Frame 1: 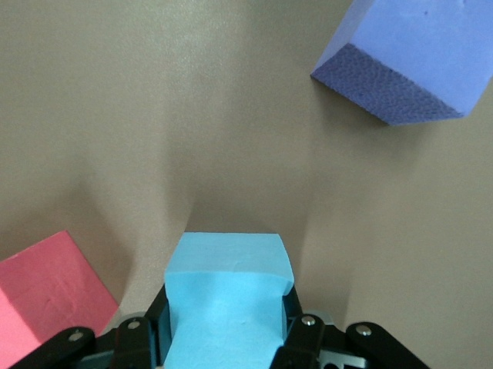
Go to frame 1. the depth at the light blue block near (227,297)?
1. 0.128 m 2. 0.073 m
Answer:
1
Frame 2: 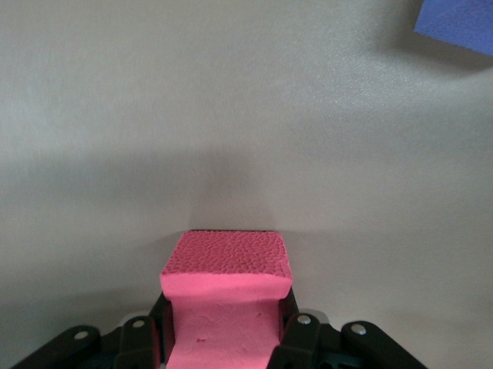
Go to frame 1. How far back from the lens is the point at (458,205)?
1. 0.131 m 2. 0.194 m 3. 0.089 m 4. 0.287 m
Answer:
2
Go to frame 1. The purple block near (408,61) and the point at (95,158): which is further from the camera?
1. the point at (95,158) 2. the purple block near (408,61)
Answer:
1
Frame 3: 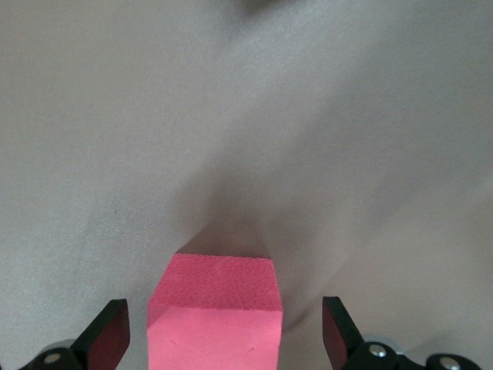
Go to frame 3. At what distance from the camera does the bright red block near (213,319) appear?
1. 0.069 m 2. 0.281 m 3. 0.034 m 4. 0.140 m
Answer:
4
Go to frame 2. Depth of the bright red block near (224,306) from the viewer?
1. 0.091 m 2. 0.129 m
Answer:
2
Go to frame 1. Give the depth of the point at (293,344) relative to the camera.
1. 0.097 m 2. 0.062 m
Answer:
1
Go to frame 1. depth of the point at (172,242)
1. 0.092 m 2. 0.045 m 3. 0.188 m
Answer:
3
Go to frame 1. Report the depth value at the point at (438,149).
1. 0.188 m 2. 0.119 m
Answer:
1
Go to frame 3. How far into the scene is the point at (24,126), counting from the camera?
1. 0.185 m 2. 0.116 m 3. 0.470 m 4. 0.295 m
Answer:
1
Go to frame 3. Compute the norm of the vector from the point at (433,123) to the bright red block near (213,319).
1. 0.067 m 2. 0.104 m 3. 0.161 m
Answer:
3
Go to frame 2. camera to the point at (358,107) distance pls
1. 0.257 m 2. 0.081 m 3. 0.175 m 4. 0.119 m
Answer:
3
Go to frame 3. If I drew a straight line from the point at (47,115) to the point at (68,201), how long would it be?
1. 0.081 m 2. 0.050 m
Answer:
2
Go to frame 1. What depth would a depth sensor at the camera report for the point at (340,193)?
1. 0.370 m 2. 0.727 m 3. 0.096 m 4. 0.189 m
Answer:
4
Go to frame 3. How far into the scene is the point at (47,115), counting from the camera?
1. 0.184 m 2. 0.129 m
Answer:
1
